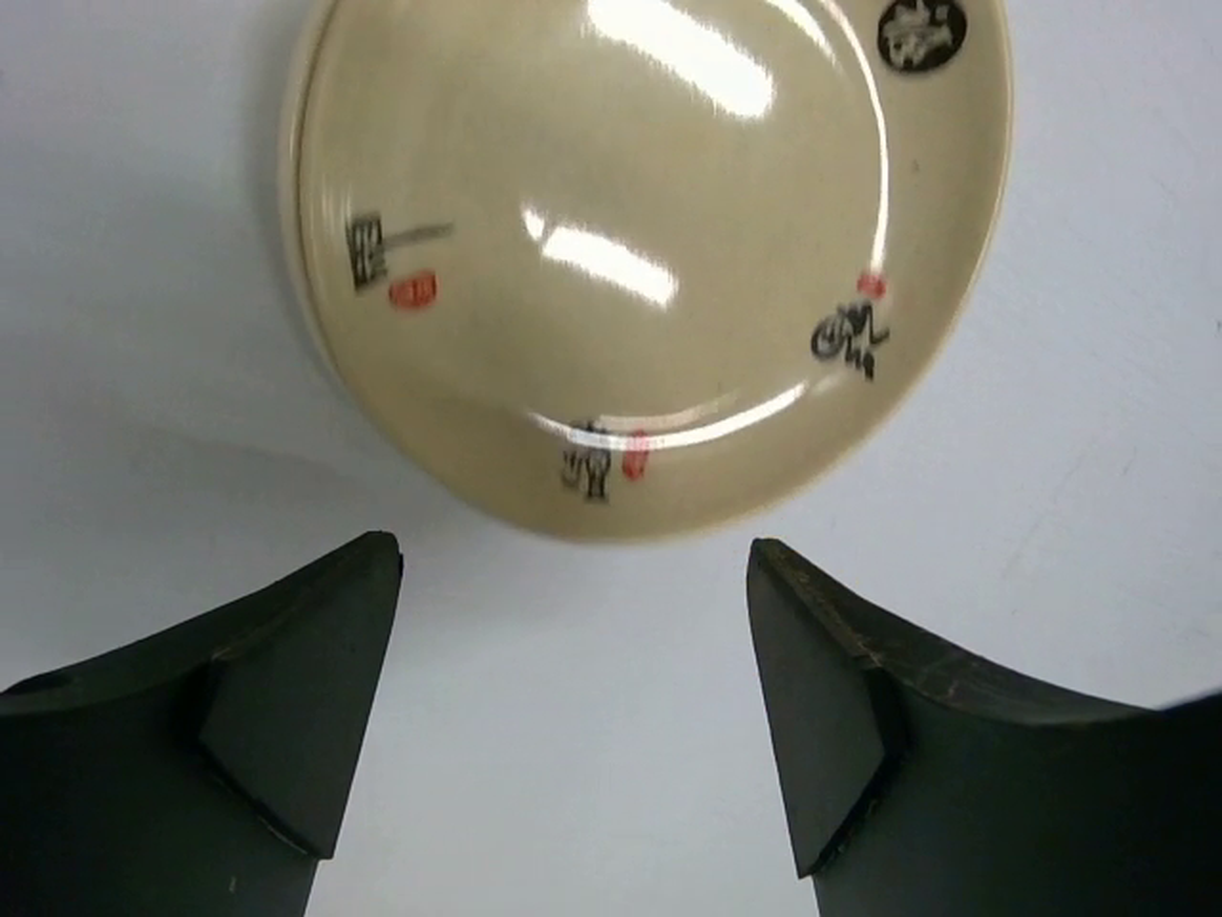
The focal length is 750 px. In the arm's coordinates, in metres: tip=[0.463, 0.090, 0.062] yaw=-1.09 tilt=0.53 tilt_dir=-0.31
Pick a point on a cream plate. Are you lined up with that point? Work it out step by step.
Cream plate: pixel (638, 249)
Where the gripper would land: (520, 471)
Error right in the picture ≈ 0.033 m
Error up in the picture ≈ 0.047 m
Picture right, in the arm's axes = (cos(yaw), sin(yaw)) = (cos(-1.09), sin(-1.09)) = (0.462, -0.887)
Picture up, in the arm's axes = (-sin(yaw), cos(yaw)) = (0.887, 0.462)
Move = error right × picture right + error up × picture up = 0.033 × (0.462, -0.887) + 0.047 × (0.887, 0.462) = (0.057, -0.008) m
Target = tip + move = (0.463, 0.090) + (0.057, -0.008) = (0.520, 0.082) m
Distance to move = √(0.057² + (-0.008)²) = 0.058 m
Lined up (within 0.02 m)? 0.058 ≥ 0.02, so no
